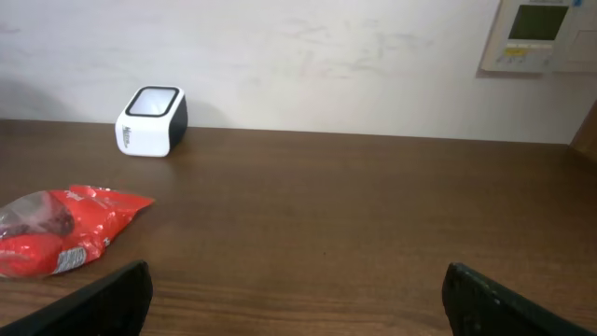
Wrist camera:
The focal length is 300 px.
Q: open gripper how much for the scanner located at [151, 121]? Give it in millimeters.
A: Approximately 115 mm.
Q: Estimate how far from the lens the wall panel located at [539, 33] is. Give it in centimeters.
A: Its depth is about 54.5 cm.
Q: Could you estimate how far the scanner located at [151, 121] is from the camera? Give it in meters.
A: About 0.489 m.
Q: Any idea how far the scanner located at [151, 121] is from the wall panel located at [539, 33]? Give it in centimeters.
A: Just about 70.1 cm.
